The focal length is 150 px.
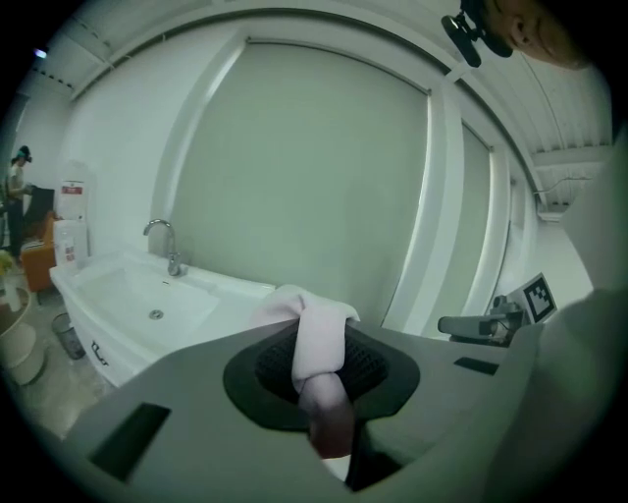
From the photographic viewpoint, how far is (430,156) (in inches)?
32.17

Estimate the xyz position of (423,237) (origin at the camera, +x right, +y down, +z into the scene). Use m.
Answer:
(0.718, -0.073, 0.839)

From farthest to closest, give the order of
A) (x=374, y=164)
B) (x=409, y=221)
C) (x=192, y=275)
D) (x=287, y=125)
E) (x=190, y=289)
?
(x=409, y=221), (x=374, y=164), (x=287, y=125), (x=192, y=275), (x=190, y=289)

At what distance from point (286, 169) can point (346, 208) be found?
41.0 cm

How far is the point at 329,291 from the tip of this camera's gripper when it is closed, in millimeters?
816

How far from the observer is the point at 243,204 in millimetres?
758

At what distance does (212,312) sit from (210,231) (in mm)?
486

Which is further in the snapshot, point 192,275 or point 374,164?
point 374,164

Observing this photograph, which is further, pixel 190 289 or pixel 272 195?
pixel 272 195

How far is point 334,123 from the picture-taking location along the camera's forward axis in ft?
2.440

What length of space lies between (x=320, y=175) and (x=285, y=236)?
398 millimetres

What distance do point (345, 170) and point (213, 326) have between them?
0.982 meters

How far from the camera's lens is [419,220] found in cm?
89.0

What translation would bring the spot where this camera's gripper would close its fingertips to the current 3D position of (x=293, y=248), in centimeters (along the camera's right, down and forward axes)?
(-11.9, -5.6, 71.7)

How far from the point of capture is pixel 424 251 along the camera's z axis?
812 mm

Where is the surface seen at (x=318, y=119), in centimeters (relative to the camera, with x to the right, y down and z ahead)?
(2.9, -78.3, 73.0)

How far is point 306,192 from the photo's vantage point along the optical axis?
790mm

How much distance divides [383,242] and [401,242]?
0.152 meters

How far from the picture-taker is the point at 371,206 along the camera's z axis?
84.8cm

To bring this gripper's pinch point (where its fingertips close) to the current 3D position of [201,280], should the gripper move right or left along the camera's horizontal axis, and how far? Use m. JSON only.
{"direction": "left", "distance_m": 0.557}

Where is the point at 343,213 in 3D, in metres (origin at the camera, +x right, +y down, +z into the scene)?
(0.175, -0.201, 0.834)

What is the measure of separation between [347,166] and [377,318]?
3.450 ft

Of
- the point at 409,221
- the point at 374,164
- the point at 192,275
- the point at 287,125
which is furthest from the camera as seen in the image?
the point at 409,221

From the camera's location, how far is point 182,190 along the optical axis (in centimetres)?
69.2

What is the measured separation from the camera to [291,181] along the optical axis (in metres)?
0.772

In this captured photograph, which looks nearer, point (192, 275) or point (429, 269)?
point (192, 275)

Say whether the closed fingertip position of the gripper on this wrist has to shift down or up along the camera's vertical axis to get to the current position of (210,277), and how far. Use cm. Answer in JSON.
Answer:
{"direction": "down", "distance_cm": 9.1}
